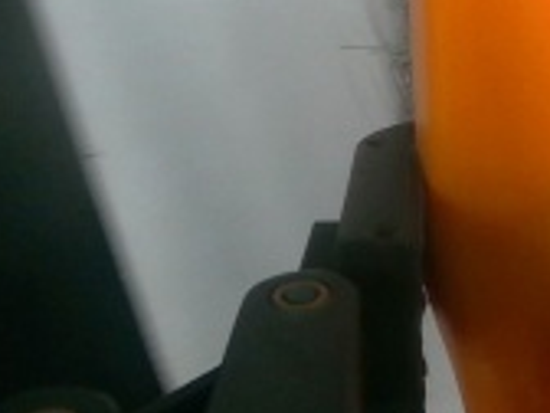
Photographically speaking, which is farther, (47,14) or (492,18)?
(47,14)

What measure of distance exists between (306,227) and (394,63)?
0.142 feet

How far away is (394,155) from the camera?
98mm

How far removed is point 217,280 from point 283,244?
0.019 metres

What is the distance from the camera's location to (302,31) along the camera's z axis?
163 millimetres

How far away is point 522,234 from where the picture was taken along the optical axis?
0.273 feet

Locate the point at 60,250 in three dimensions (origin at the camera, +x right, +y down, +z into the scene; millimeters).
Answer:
(-52, 10, 195)

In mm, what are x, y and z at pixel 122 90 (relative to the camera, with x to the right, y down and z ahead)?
(-35, -28, 181)

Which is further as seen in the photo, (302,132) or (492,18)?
(302,132)

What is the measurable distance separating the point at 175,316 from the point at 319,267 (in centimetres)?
10.4

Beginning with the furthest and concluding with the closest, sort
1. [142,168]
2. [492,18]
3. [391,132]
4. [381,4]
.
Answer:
[142,168]
[381,4]
[391,132]
[492,18]

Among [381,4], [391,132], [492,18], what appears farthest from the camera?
[381,4]

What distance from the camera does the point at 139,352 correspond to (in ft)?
0.628

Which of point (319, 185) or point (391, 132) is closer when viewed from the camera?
point (391, 132)

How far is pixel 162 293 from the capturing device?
18.4cm

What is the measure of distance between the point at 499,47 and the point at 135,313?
0.439 feet

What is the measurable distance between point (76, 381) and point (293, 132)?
0.284 ft

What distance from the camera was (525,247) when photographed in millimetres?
84

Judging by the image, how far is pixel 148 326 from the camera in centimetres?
18.7

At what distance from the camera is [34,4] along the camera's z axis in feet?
0.613

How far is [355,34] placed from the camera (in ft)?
0.522

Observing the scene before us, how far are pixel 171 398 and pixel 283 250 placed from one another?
0.099m

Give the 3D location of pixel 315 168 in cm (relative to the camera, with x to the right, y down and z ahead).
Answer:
(1.0, -0.9, 16.6)
